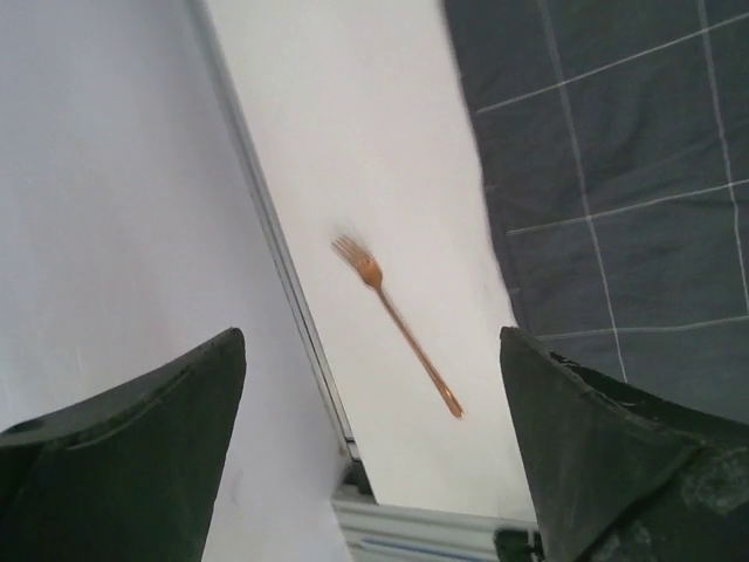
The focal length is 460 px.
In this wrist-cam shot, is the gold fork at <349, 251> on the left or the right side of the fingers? left
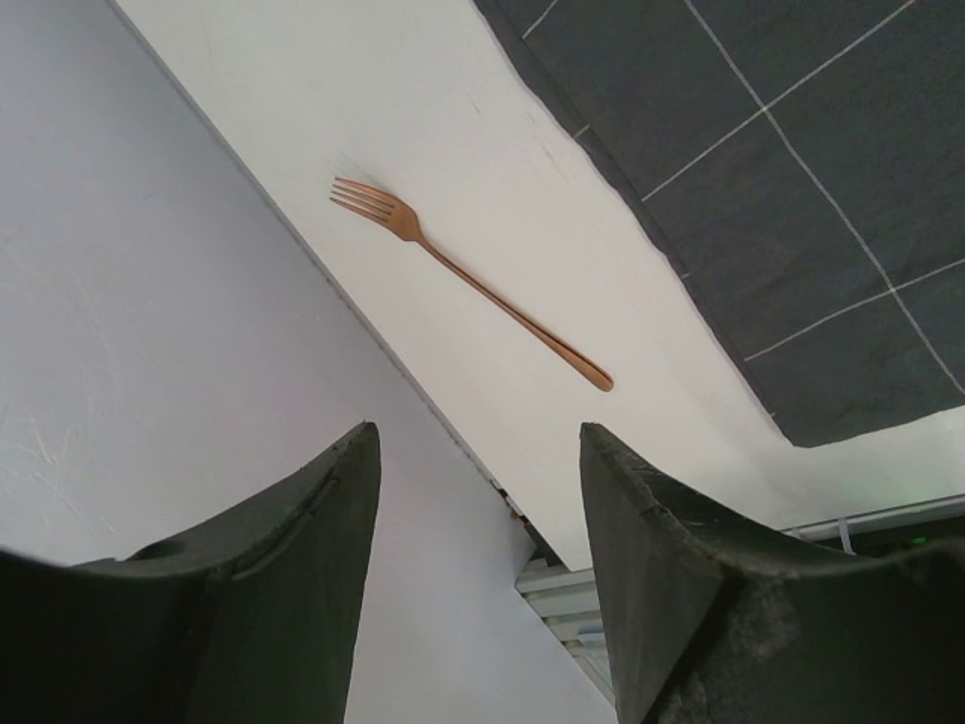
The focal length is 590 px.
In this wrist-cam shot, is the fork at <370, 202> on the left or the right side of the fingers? left
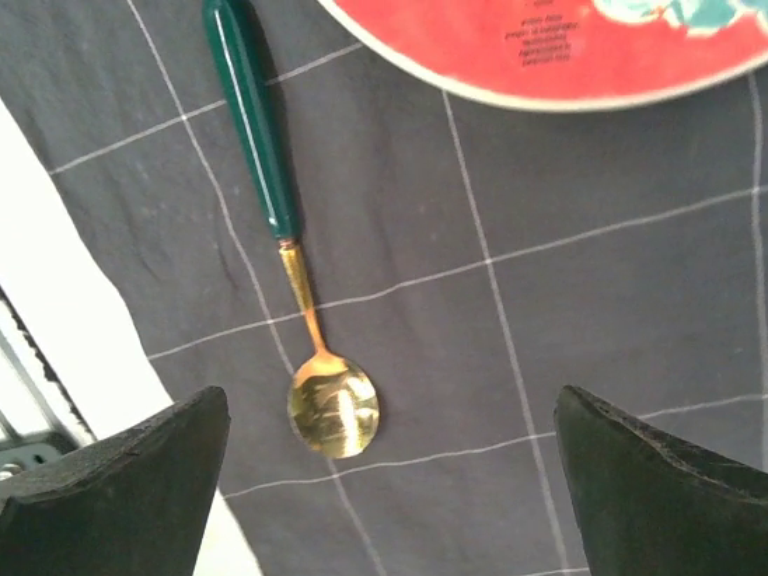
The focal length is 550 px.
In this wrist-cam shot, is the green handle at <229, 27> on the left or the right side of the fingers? left
